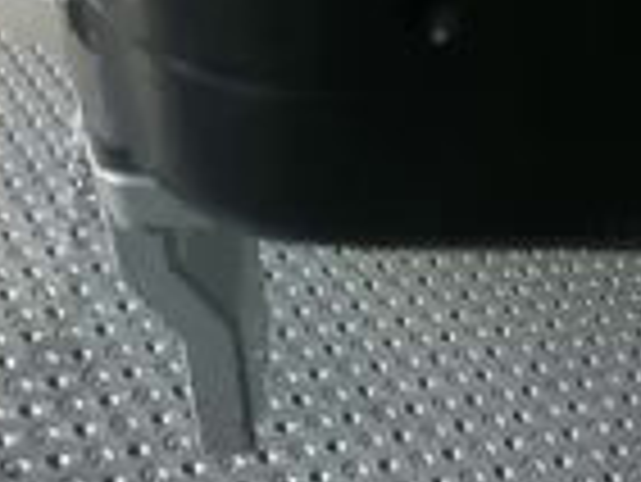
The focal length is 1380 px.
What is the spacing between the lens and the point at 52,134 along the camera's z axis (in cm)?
66.0

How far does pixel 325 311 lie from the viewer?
22.63 inches

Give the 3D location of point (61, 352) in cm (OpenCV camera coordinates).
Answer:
(-9.5, 4.1, 51.0)

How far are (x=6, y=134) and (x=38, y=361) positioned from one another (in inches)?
6.98

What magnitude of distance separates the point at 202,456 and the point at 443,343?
13.9 centimetres

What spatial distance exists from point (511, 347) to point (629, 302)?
8.8 cm

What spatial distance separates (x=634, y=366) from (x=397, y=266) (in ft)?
0.374

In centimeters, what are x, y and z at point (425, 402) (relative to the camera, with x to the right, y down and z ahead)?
(4.0, 6.3, 53.1)

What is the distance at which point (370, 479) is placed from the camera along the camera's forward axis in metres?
0.482

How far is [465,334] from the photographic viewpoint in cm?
58.4

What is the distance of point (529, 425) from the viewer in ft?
1.751

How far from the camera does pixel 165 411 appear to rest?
49.2 centimetres

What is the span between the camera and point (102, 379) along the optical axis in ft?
1.652

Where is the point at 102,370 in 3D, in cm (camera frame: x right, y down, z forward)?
(-7.9, 4.7, 50.6)

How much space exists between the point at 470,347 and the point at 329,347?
0.063 metres

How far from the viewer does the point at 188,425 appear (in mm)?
489

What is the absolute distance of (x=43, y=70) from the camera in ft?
2.359
